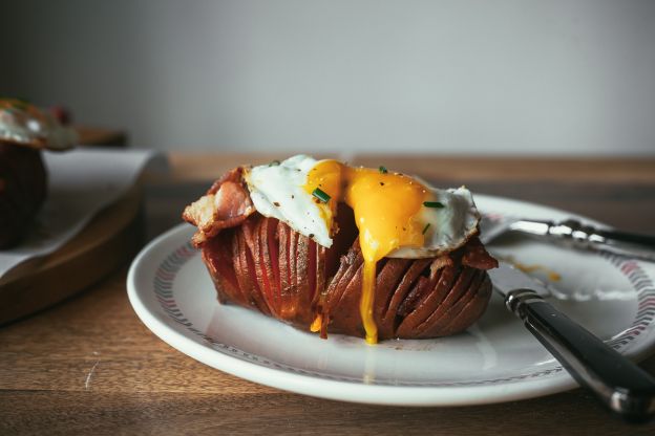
the hasselback sweet potato located at [331, 273] / the egg white located at [312, 223] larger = the hasselback sweet potato
the plate rim / the runny egg yolk larger = the plate rim
the runny egg yolk width (real) = 1.7in
required jaw opening for the fried egg located at [374, 210] = 4.0in
farthest of the plate rim and the hasselback sweet potato located at [331, 273] = the hasselback sweet potato
